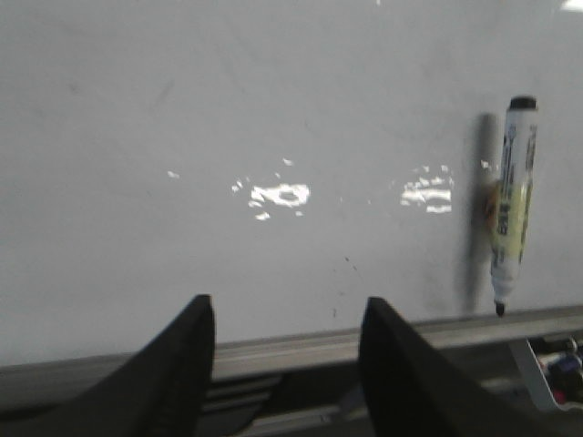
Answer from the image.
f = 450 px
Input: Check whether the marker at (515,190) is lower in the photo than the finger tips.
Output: no
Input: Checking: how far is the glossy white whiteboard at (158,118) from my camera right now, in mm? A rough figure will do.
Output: 200 mm
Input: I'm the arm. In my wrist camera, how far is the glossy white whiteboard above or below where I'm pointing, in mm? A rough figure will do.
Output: 36 mm up
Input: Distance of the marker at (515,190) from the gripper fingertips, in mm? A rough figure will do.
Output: 186 mm
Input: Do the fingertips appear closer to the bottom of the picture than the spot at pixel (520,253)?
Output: yes
